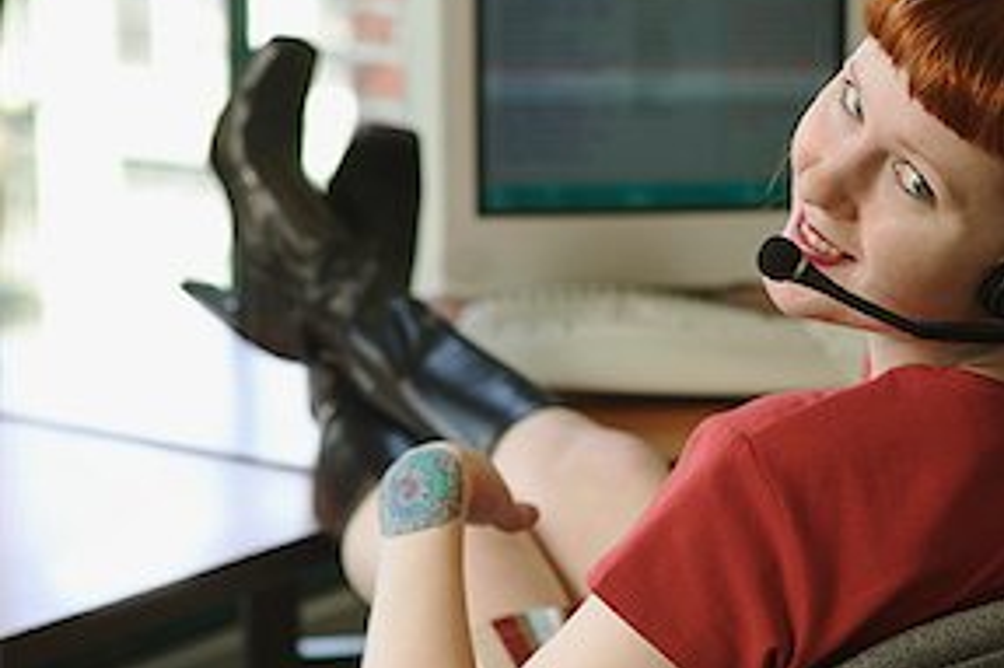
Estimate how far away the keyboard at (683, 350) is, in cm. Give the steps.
Edge pixels: (469, 337), (860, 340)
Physical size ≈ 35.1 cm
Apparent size = √((860 - 469)² + (340 - 337)²) = 391 px
Focal length ≈ 2560 px
Distance = focal length · physical size / apparent size = 2560 · 35.1 / 391 = 229.8 cm
